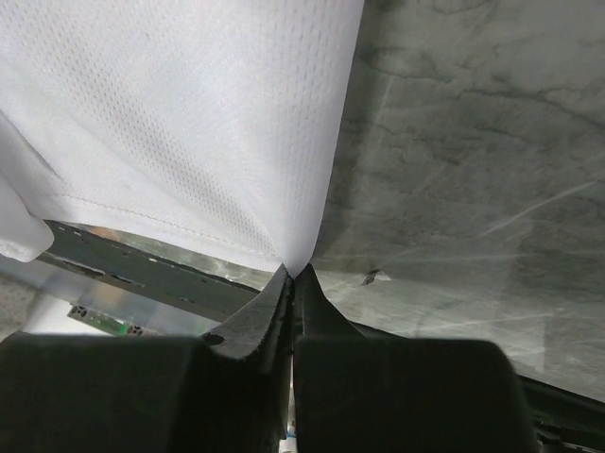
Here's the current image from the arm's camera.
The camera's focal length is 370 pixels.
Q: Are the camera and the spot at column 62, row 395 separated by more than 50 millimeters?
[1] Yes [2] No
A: 2
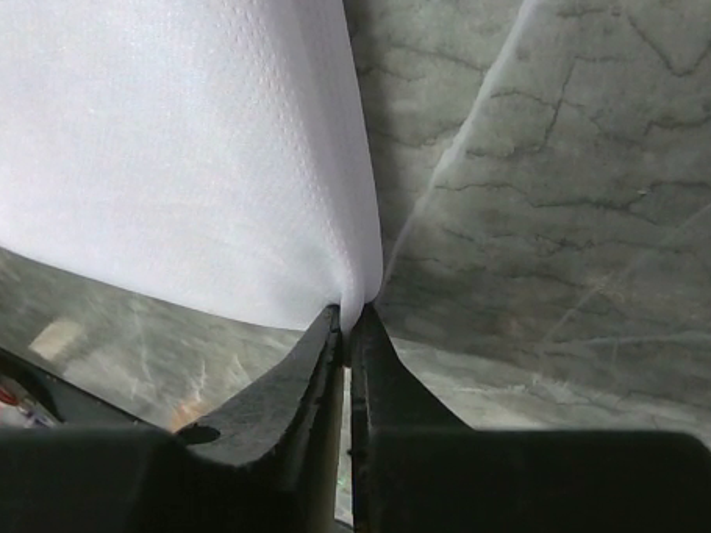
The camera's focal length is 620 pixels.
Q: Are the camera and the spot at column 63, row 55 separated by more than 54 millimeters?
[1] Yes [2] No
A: 1
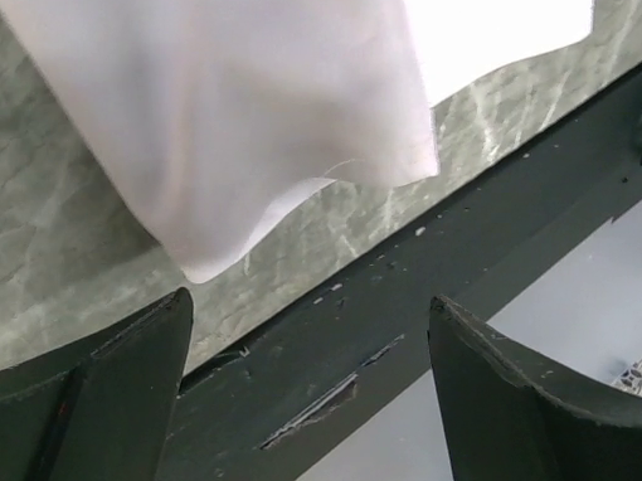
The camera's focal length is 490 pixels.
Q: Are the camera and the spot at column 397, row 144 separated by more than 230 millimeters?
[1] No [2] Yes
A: 1
